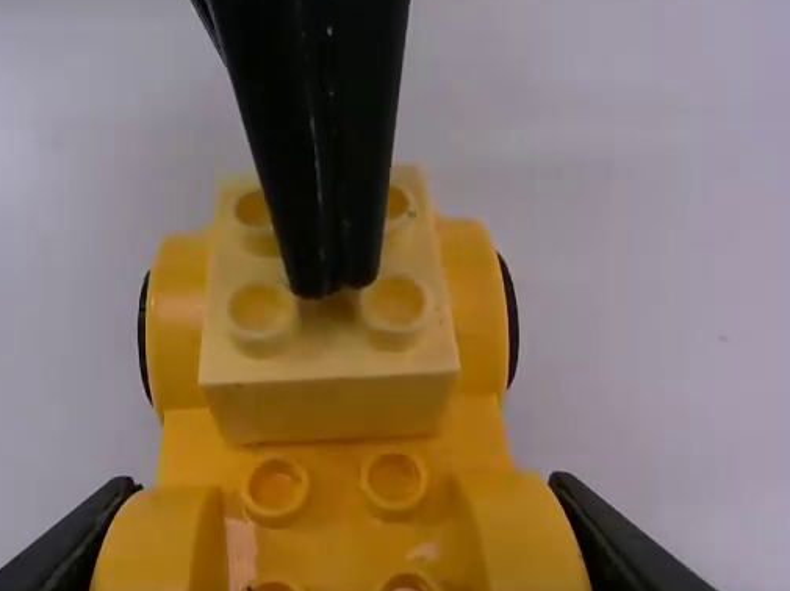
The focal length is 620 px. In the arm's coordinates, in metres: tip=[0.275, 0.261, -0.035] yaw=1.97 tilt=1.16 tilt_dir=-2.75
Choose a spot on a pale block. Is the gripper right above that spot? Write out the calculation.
Pale block: pixel (329, 382)
Going straight down, the gripper lands at: (345, 511)
Offset right in the image ≈ -0.002 m
Offset up in the image ≈ 0.006 m
Image right, in the arm's axes = (cos(yaw), sin(yaw)) = (cos(1.97), sin(1.97)) = (-0.389, 0.921)
Image up, in the arm's axes = (-sin(yaw), cos(yaw)) = (-0.921, -0.389)
Move = offset right * image right + offset up * image up = -0.002 * (-0.389, 0.921) + 0.006 * (-0.921, -0.389) = (-0.005, -0.004) m
Target = tip + move = (0.275, 0.261) + (-0.005, -0.004) = (0.270, 0.257) m
Distance to move = sqrt((-0.005)^2 + (-0.004)^2) = 0.006 m
Lined up (within 0.02 m)? 0.006 < 0.02, so yes
